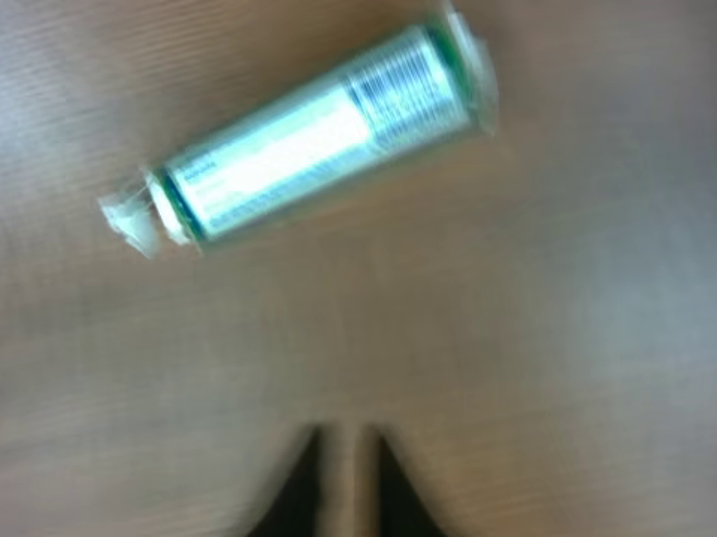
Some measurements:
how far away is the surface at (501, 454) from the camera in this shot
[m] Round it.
That's 0.24 meters.
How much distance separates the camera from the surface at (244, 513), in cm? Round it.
Close to 25 centimeters.
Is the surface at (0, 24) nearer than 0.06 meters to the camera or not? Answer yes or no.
No
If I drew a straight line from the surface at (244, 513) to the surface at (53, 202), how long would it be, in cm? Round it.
Roughly 18 centimeters in a straight line.
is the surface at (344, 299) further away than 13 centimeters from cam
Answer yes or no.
Yes
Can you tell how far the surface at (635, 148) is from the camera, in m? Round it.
I'd estimate 0.18 meters.
